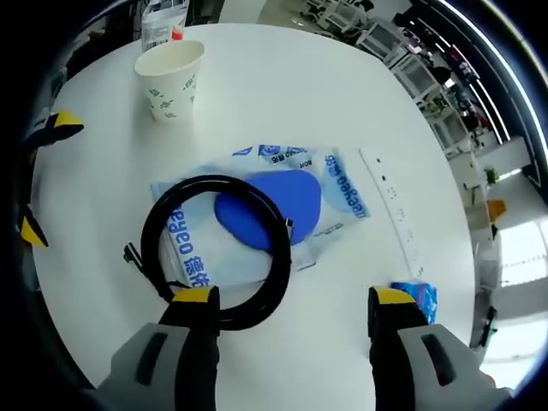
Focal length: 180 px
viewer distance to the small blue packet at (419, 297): 191 millimetres
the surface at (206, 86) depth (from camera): 193 millimetres
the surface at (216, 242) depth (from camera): 150 millimetres
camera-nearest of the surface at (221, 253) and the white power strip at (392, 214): The surface at (221, 253)
